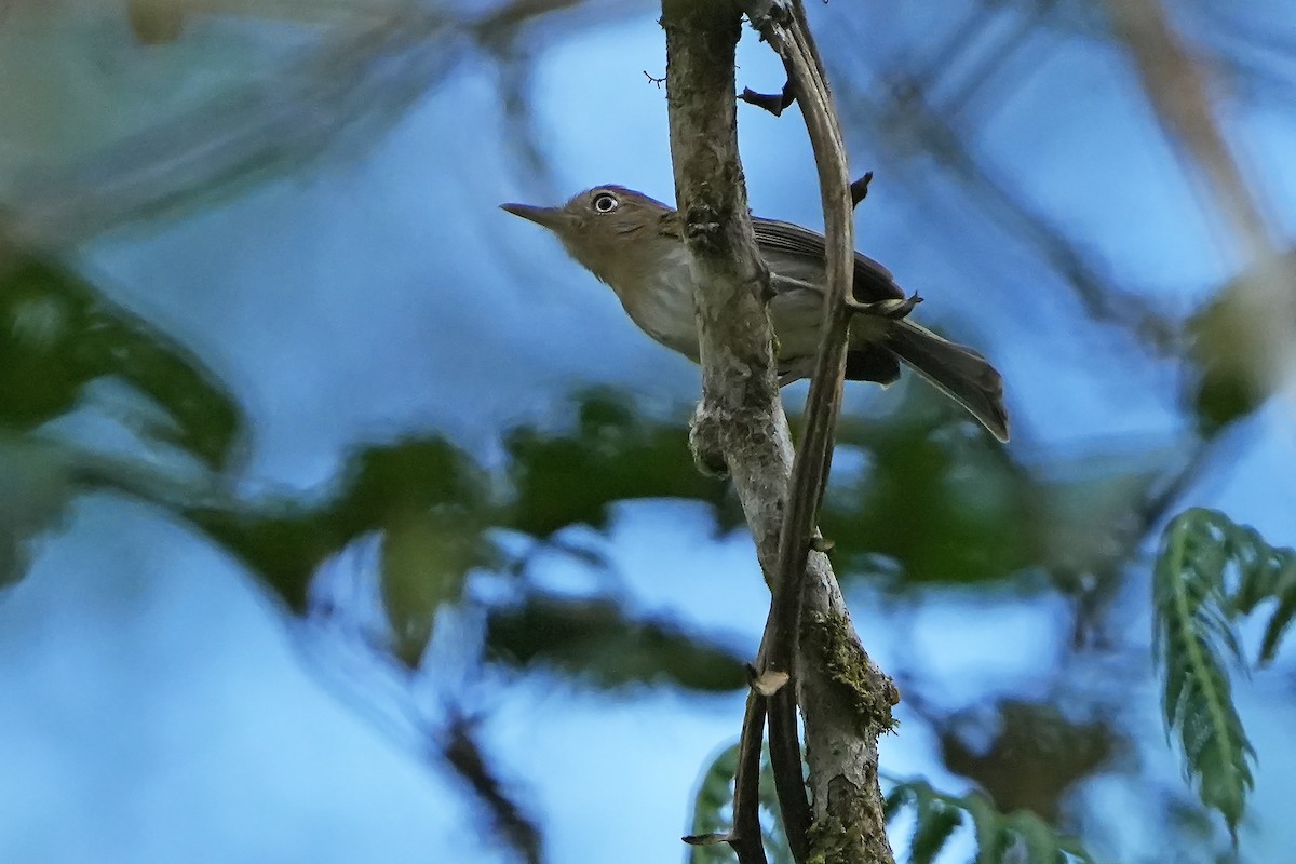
Estimate how far from the lens the fern-like frond @ (x=1199, y=657) is. Answer: 428 mm
Between pixel (x=1089, y=551) and pixel (x=145, y=38), which is at greater depth? Answer: pixel (x=1089, y=551)
Pixel (x=827, y=739) further away than pixel (x=943, y=569)? Return a boolean. Answer: false
Estimate the distance that separates pixel (x=827, y=739) and the fern-like frond @ (x=1199, y=657). Answer: 147 mm
